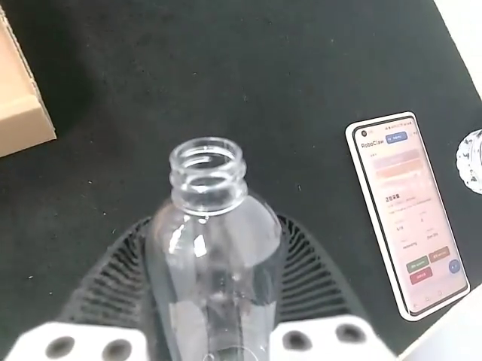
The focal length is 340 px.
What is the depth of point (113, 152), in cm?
21.9
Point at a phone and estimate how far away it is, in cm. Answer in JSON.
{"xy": [407, 218], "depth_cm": 27.6}
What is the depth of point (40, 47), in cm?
21.7
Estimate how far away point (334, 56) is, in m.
0.283
